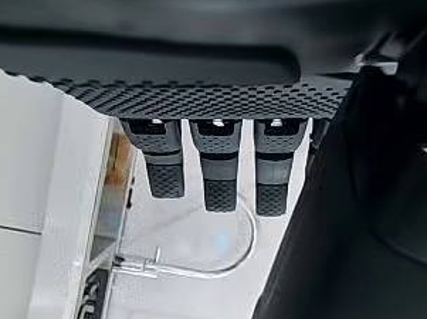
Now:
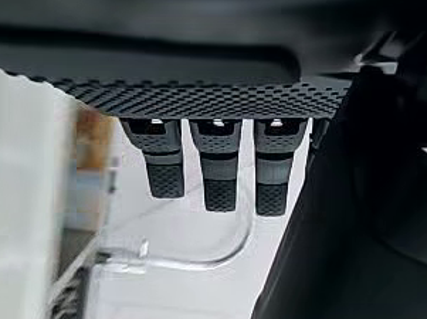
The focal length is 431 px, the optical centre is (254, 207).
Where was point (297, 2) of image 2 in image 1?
on the gripper
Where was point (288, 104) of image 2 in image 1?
on the gripper
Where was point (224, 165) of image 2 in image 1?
on the gripper
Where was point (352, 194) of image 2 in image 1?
on the gripper
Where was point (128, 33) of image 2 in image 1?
on the gripper
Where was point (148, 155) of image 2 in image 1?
on the gripper
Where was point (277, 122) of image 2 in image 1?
on the gripper
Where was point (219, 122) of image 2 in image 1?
on the gripper
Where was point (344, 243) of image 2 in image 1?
on the gripper
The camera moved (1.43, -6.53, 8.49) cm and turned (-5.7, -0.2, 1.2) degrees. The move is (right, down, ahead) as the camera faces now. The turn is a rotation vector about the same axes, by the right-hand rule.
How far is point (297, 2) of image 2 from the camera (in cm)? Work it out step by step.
Match in image 1: it moves with the camera, so can't triangulate
Estimated depth ≈ 5.0 cm
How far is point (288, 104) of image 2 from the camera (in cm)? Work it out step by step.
Match in image 1: it moves with the camera, so can't triangulate
Estimated depth ≈ 9.9 cm
